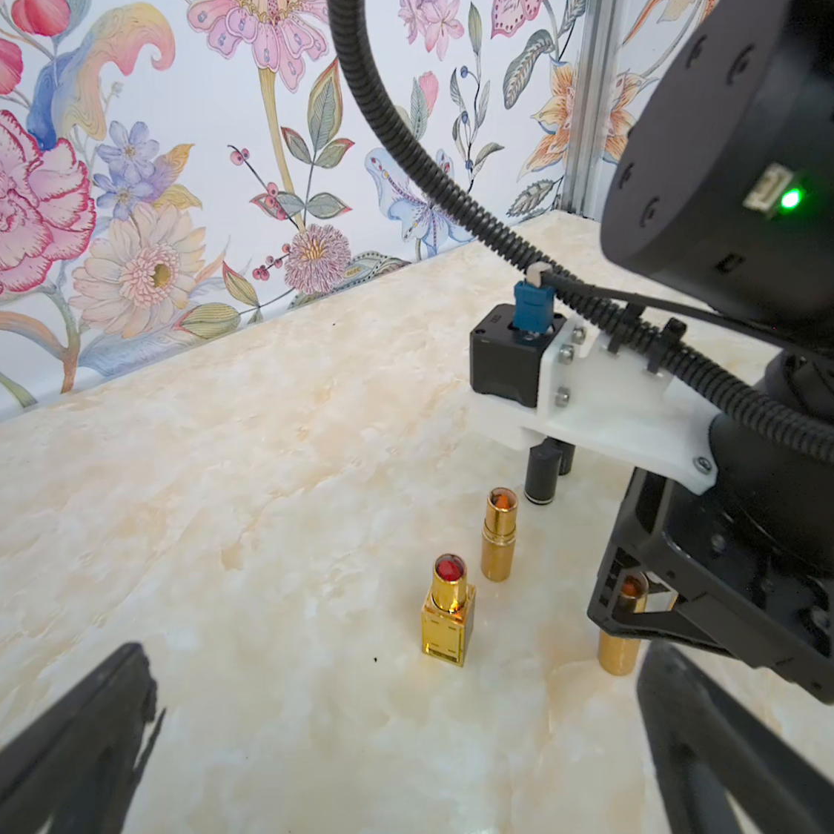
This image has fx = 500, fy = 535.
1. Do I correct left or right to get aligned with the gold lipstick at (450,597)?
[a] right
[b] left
[a] right
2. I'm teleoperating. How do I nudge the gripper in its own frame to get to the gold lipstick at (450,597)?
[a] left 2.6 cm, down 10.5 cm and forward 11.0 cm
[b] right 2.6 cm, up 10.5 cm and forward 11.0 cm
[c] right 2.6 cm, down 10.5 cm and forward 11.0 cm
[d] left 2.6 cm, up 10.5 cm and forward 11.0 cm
[c] right 2.6 cm, down 10.5 cm and forward 11.0 cm
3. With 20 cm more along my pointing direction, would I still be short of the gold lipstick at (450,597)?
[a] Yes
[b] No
[b] No
